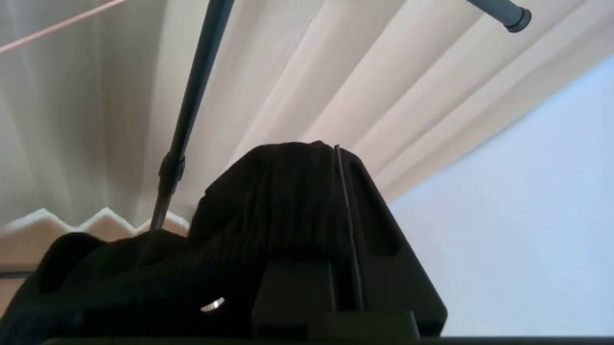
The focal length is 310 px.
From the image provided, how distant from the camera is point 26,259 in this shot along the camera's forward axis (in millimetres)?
1045

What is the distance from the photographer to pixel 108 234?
1206 mm

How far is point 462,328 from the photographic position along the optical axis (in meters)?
1.040

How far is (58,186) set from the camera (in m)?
0.973

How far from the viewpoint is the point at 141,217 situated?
1.226 m
